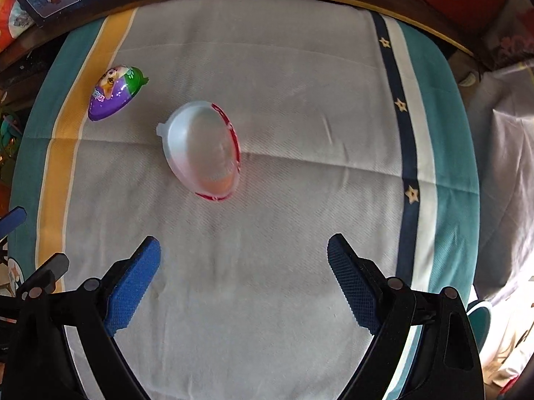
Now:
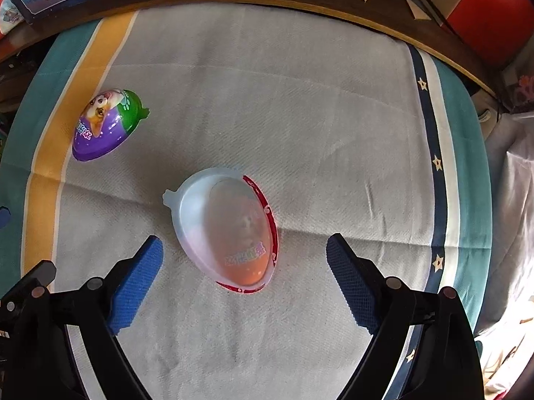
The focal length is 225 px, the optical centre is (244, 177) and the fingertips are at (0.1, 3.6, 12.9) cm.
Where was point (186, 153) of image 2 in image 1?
[175, 103]
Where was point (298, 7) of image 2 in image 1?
out of view
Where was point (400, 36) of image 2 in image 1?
[361, 5]
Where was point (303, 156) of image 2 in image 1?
[266, 99]
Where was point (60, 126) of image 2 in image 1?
[77, 98]
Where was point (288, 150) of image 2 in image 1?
[253, 96]
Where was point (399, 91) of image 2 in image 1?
[359, 48]
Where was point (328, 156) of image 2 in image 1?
[288, 99]
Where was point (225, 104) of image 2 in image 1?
[205, 68]
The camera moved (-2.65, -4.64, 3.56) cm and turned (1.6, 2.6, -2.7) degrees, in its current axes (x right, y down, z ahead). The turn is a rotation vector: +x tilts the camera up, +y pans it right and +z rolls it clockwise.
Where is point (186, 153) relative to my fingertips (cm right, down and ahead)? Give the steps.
Same point in image 1: (175, 103)
Lens distortion: too large to triangulate
Estimated depth ~ 14.9 cm
Right of the camera ~ -4.0 cm
Down from the camera ~ -1.6 cm
From the fingertips = (right, down, depth) - fingertips = (-4.0, -1.6, 14.9) - (0.1, 3.6, 12.9) = (-4.1, -5.2, 2.0) cm
Between the fingers? no
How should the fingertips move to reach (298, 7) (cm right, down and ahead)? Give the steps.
Same point in image 1: out of view, so can't triangulate
Estimated depth ~ 17.0 cm
Right of the camera ~ 5.3 cm
Down from the camera ~ -16.8 cm
From the fingertips = (right, down, depth) - fingertips = (5.3, -16.8, 17.0) - (0.1, 3.6, 12.9) = (5.2, -20.4, 4.1) cm
Between the fingers? no
